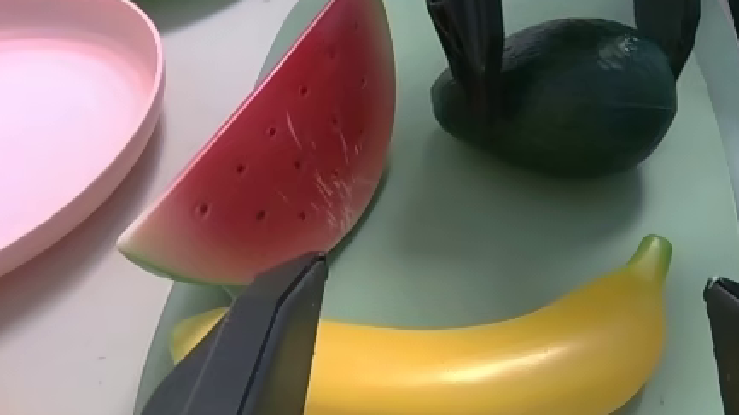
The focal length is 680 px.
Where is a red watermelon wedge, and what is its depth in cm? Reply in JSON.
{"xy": [280, 183], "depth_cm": 20.9}
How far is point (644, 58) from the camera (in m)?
0.238
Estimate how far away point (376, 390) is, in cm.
18.2
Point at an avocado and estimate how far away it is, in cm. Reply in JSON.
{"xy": [587, 110], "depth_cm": 23.5}
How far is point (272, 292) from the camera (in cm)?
10.4
